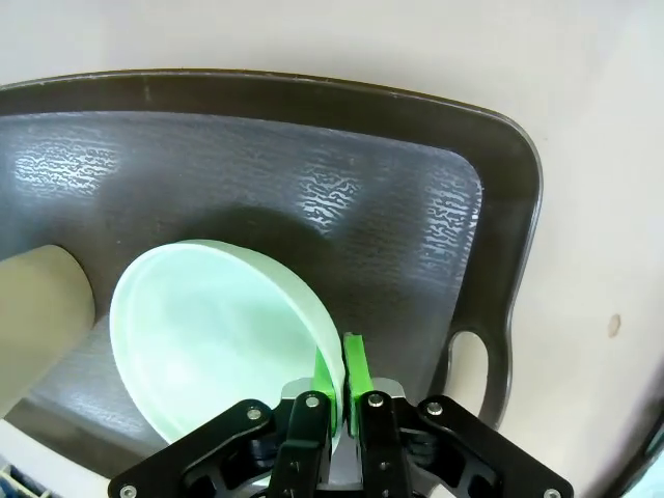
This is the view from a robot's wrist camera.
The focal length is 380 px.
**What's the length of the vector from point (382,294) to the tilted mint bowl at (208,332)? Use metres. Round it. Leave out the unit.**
0.09

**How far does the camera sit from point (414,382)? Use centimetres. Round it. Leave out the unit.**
20

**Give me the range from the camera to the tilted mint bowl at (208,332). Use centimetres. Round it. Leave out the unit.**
16

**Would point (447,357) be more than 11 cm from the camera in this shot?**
yes

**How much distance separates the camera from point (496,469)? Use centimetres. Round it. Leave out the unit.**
8

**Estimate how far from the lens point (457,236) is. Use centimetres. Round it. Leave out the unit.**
18

